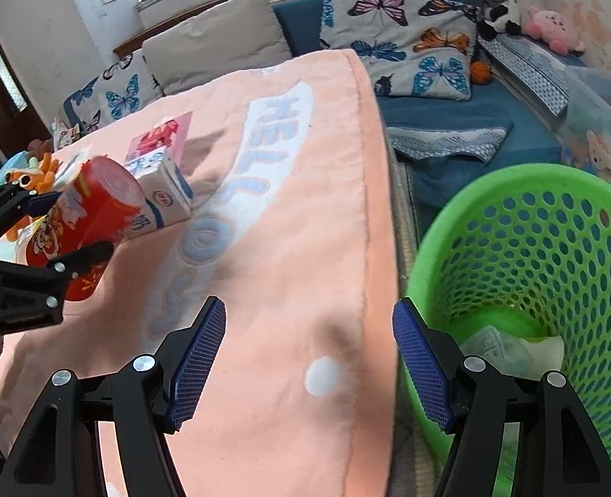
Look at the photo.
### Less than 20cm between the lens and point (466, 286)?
nope

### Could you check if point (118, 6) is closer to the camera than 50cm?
nope

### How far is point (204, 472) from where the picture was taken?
14.1cm

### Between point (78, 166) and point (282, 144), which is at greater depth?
point (78, 166)

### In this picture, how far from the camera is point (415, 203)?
60.4cm

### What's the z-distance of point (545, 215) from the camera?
22.2cm

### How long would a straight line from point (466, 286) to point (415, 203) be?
33.3cm

